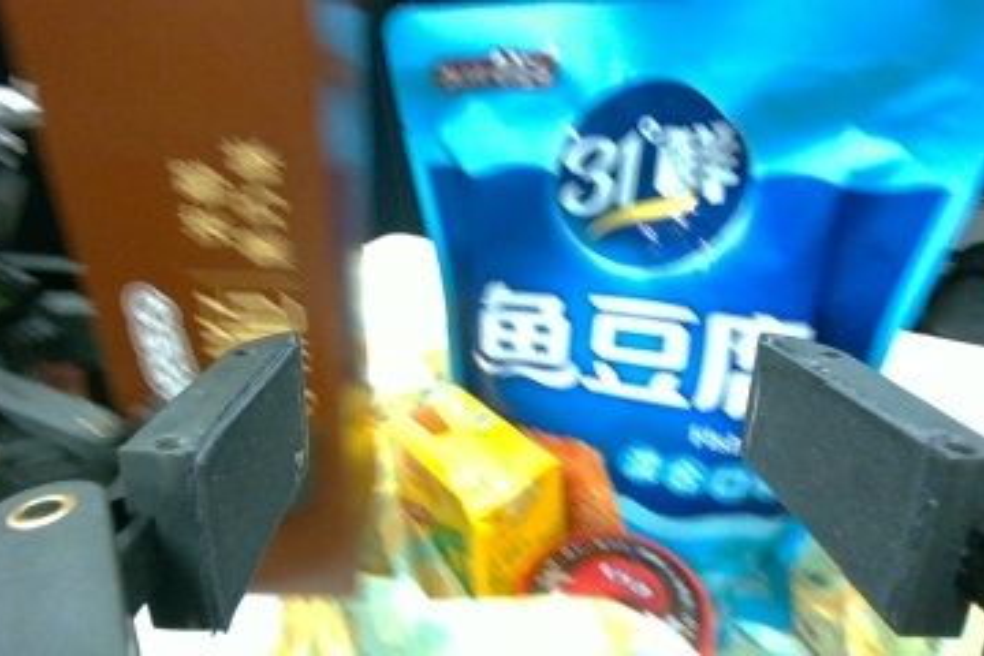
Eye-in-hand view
from the camera's view, the box at [200, 138] is, relative to the small yellow carton at [479, 476], on the left.
the small yellow carton at [479, 476] is the destination; in depth from the camera, the box at [200, 138] goes farther
The side of the image the blue Fish tofu pouch must move toward to reach the small yellow carton at [479, 476] is the left.
the depth move for the box at [200, 138] to reach the blue Fish tofu pouch, relative to the camera, is farther
Vertical direction of the blue Fish tofu pouch from the small yellow carton at [479, 476] in the frame: up
For the box at [200, 138] versus the small yellow carton at [479, 476] in the camera frame, the vertical direction is up.
